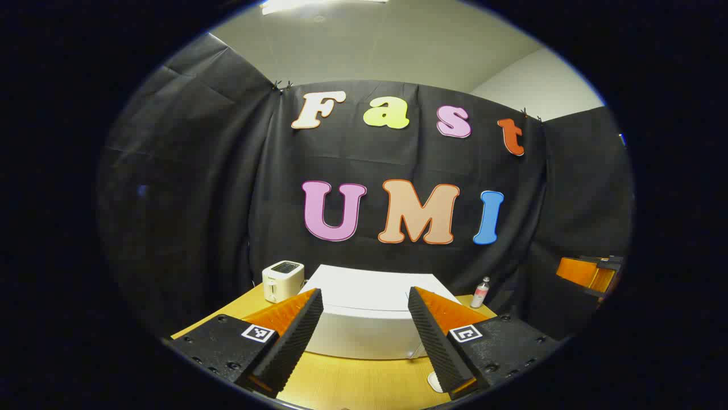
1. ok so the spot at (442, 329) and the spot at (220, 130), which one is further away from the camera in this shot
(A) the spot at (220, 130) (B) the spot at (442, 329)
(A)
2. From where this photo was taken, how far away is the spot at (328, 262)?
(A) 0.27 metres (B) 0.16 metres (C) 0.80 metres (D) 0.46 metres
(C)
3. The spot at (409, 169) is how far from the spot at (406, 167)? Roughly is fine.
0.02 metres
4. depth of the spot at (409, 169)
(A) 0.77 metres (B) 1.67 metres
(A)
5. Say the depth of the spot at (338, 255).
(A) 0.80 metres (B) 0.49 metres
(A)
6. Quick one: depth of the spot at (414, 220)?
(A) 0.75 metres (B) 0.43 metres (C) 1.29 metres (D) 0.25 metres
(A)
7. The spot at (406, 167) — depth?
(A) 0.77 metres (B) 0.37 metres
(A)
